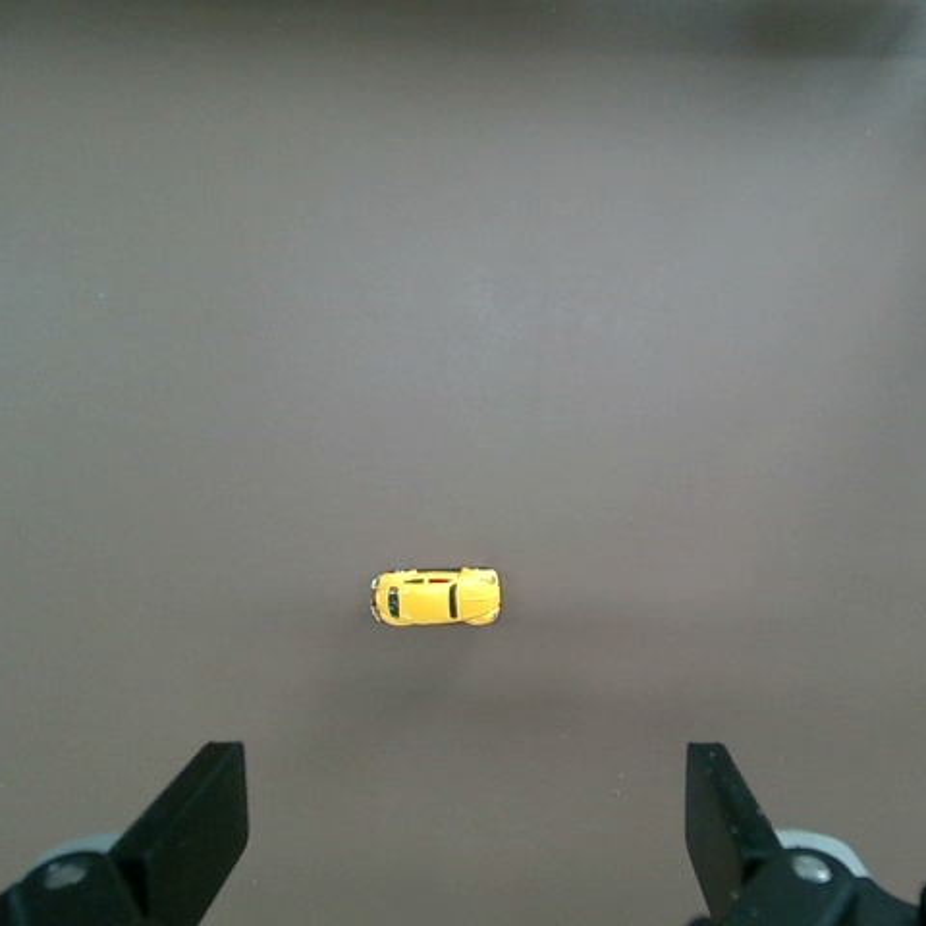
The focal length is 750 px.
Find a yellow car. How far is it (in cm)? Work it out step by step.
Location: (408, 597)
Edges: (373, 598), (500, 595)
Size in the image = sqrt((500 - 373)^2 + (598 - 595)^2) = 127 px
Actual size: about 10.7 cm
Distance from the camera = focal length * actual size / size in the image = 750 * 10.7 / 127 = 63.2 cm
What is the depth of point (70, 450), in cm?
65.0
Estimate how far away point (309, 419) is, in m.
0.647
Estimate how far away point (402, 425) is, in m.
0.647
